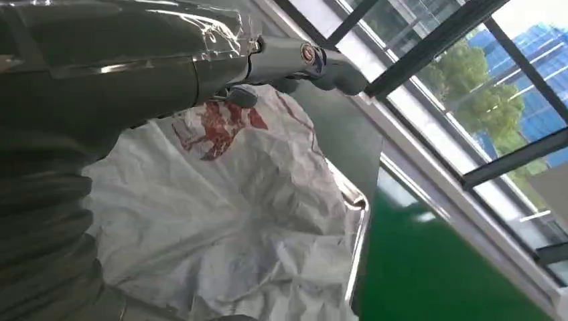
how far apart pixel (445, 42) and pixel (424, 26)
[1] 1.91 metres [2] 0.19 metres [3] 0.89 metres [4] 0.42 metres
-> 2
Please tell me the depth of pixel (552, 92) as seen from the camera.
[1] 2.06 metres [2] 3.65 metres
-> 1
please estimate depth for pixel (512, 49)
[1] 2.03 metres [2] 3.85 metres [3] 0.56 metres [4] 1.07 metres
-> 1
Please tell me the depth of pixel (547, 86) as seen from the camera.
[1] 21.15 metres [2] 9.72 metres [3] 2.05 metres [4] 4.46 metres
-> 3
How far away from the viewer does pixel (550, 49) sit?
[1] 1.95 metres [2] 4.02 metres [3] 17.09 metres [4] 8.29 metres
-> 1
How far does pixel (445, 42) lie from the point of view of this shot?
[1] 0.89 metres [2] 2.06 metres [3] 0.59 metres [4] 1.35 metres
-> 2
